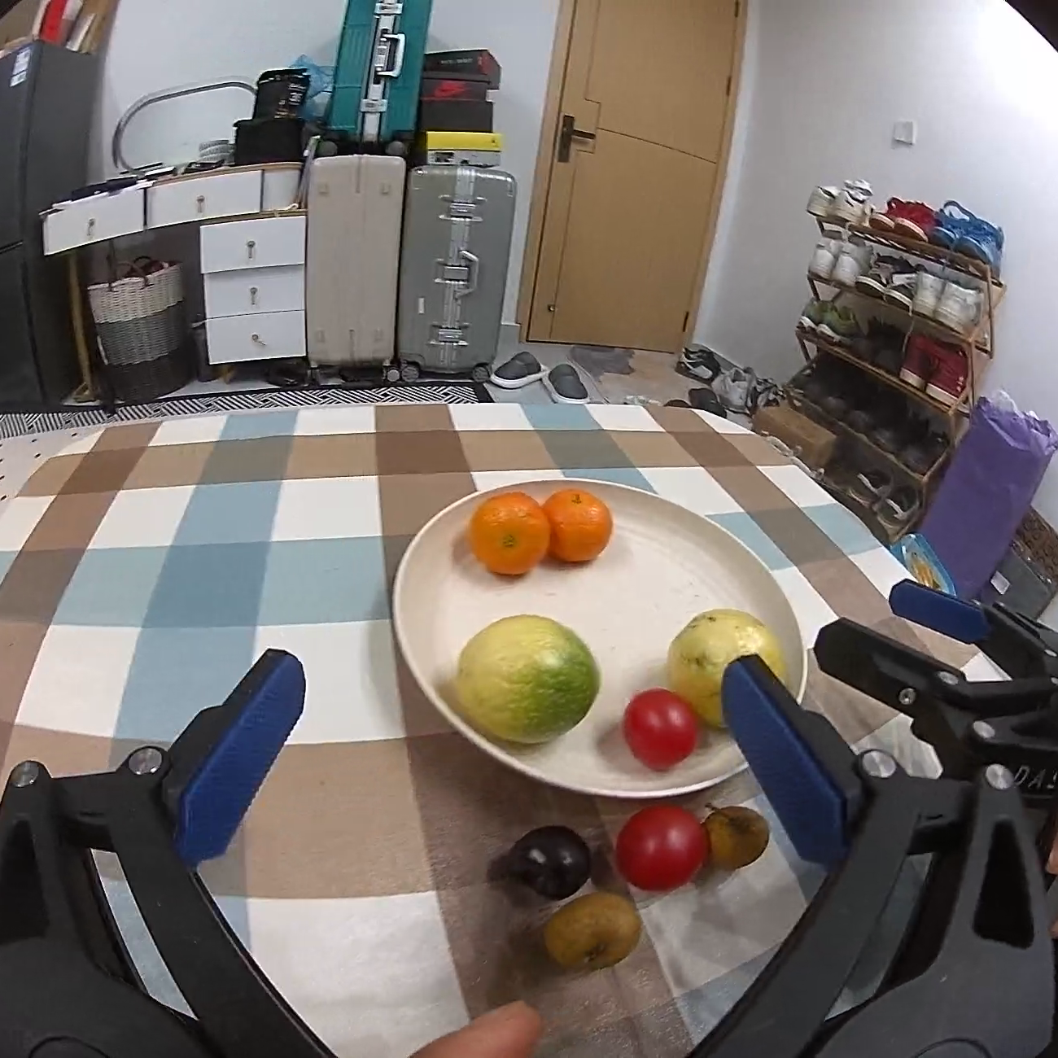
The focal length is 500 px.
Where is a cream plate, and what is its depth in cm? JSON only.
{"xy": [689, 570], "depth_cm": 33.6}
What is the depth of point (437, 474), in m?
0.41
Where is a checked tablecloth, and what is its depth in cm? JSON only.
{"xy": [201, 554], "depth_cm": 29.5}
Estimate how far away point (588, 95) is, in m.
1.78
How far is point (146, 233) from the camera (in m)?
1.38
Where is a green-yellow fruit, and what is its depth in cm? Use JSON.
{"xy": [528, 678], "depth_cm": 19.4}
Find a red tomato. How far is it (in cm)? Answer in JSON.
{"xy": [661, 727], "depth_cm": 20.4}
